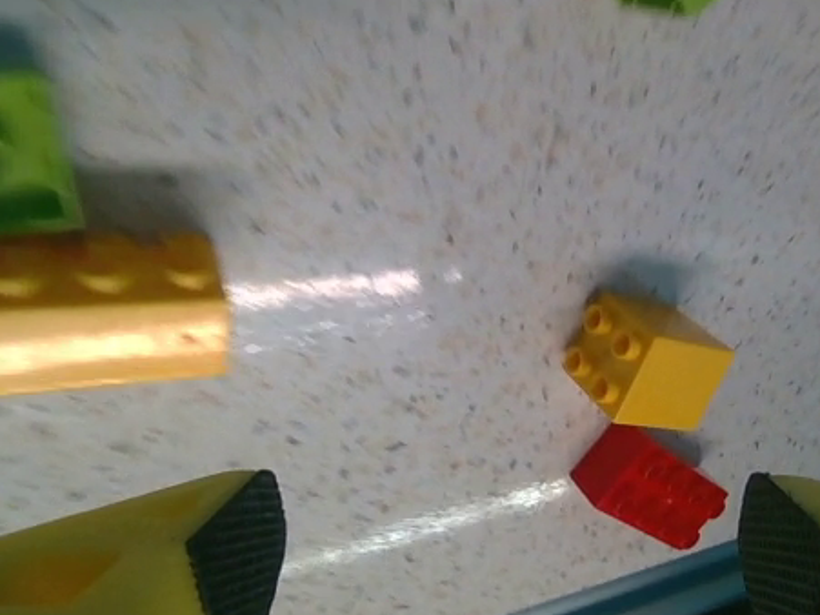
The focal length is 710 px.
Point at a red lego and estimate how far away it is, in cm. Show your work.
Pixel: (633, 481)
Edges: (625, 522), (673, 455)
Span in the image = sqrt((673 - 625)**2 + (522 - 455)**2) = 82 px
Real span ~ 3.1 cm
Distance = focal length * real span / span in the image = 710 * 3.1 / 82 = 26.8 cm
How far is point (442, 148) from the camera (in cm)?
19.2
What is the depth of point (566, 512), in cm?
27.8
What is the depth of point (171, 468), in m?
0.195
